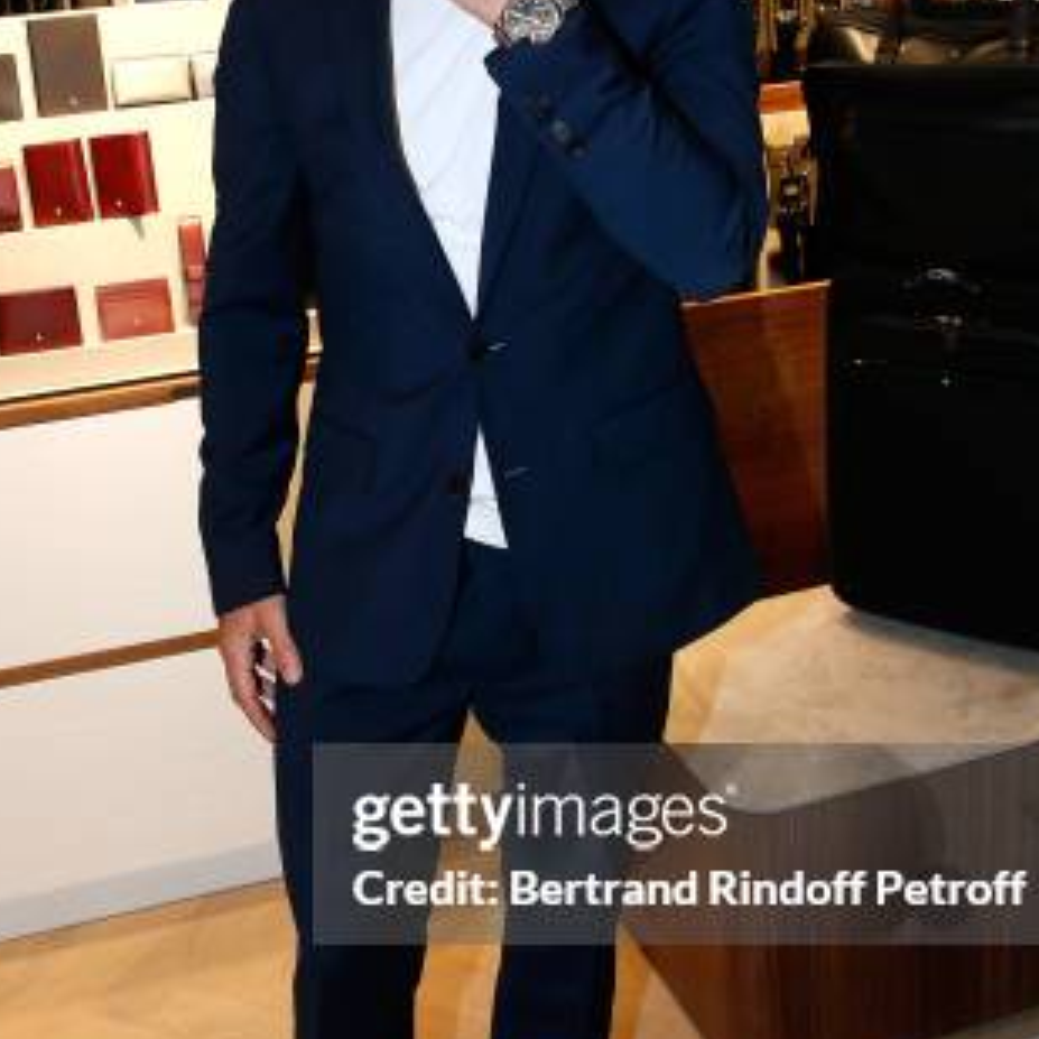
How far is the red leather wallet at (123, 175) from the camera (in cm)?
265.4
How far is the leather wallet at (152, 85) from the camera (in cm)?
264.5
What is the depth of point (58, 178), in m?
2.633
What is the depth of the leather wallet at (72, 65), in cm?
260.2
